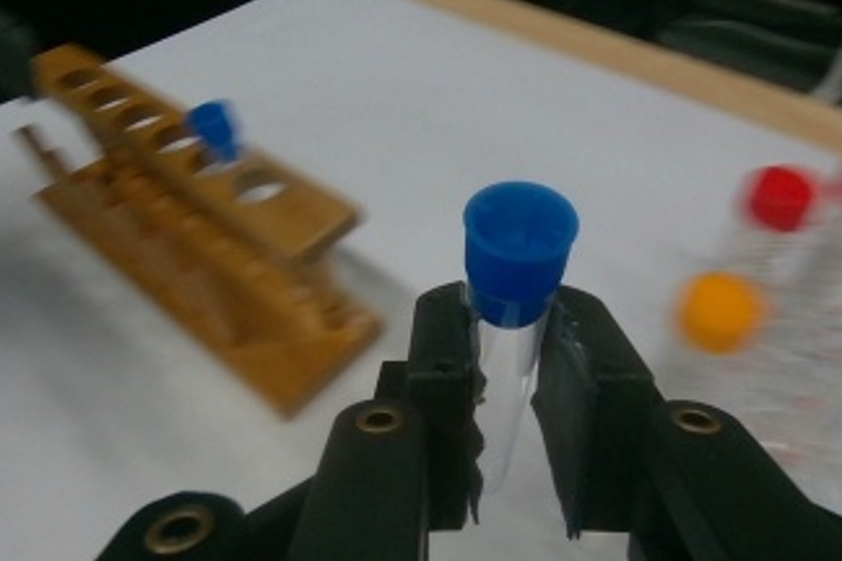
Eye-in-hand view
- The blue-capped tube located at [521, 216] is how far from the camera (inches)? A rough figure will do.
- 3 inches.
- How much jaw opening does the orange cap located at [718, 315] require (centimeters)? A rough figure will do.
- 2 centimeters.
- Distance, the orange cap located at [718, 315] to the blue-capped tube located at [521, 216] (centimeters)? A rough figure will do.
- 10 centimeters.
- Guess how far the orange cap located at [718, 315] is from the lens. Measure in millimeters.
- 144 millimeters.
